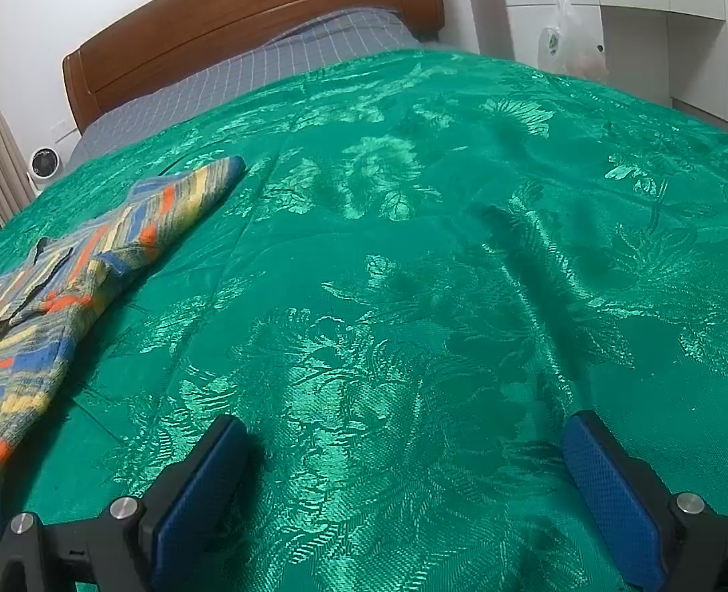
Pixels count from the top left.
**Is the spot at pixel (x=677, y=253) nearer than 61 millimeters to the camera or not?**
no

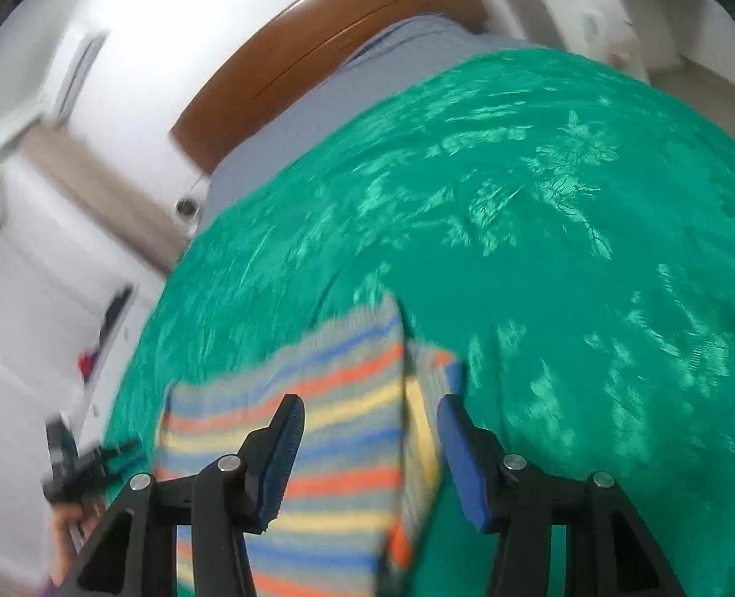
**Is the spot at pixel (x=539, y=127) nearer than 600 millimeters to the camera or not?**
yes

